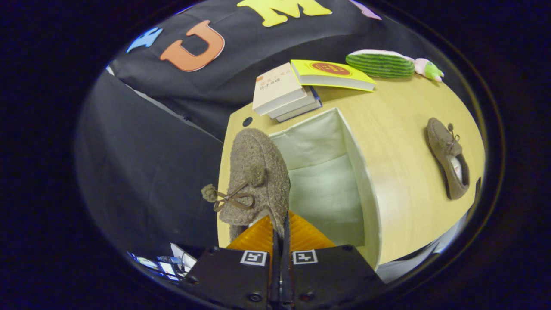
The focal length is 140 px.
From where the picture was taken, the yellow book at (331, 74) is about 31.9 cm away.
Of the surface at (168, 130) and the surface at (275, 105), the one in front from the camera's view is the surface at (275, 105).
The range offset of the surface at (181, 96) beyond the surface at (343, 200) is 31.7 cm.
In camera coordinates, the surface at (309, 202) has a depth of 30.6 cm.
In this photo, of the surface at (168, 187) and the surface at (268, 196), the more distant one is the surface at (168, 187).
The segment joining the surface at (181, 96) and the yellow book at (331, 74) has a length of 78.4 cm.
